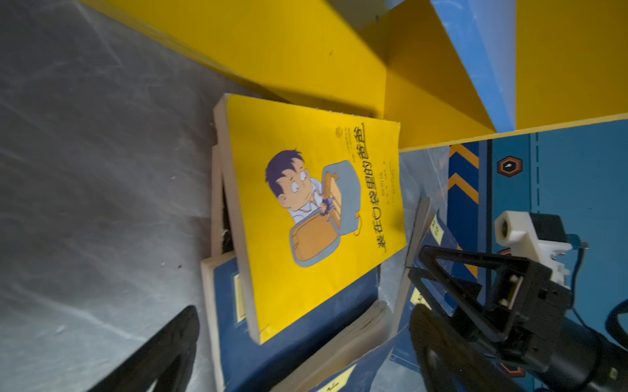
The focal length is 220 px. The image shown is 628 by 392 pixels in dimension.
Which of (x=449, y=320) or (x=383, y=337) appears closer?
(x=383, y=337)

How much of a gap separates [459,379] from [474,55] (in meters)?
0.142

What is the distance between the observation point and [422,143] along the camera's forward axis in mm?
261

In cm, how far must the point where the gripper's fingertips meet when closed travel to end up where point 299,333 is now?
10.4

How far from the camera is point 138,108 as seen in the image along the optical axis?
133mm

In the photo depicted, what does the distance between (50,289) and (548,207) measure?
710 millimetres

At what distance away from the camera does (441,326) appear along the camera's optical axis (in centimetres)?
7.9

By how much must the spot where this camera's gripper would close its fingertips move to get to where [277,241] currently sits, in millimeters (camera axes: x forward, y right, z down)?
(54, -18, -20)

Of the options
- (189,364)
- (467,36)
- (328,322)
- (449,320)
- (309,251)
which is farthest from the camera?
(449,320)

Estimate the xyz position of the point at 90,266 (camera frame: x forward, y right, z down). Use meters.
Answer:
(0.118, -0.116, 0.037)

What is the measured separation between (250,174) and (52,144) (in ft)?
0.319

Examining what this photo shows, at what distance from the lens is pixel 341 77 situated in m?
0.245

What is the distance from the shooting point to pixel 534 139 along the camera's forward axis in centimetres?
48.2

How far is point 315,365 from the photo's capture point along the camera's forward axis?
175 mm

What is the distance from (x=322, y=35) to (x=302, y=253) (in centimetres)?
20.4

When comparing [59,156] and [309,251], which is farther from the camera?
[309,251]

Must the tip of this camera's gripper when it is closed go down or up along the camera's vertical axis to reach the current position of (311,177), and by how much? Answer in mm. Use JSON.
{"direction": "up", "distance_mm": 62}

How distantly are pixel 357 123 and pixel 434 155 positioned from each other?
1.112ft

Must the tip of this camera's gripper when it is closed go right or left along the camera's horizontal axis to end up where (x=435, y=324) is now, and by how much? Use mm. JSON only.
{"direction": "right", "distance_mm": 49}

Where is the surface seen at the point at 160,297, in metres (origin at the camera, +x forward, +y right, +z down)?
(0.140, -0.092, 0.063)

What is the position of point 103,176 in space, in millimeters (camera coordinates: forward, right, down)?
(122, -113, -8)

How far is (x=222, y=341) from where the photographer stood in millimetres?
134

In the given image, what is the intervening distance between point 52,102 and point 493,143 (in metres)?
0.723

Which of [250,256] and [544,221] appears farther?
[544,221]

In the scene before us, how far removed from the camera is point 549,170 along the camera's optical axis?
18.02 inches

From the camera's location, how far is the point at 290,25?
0.648ft

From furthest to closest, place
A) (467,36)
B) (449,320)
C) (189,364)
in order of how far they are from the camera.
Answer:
(449,320), (467,36), (189,364)
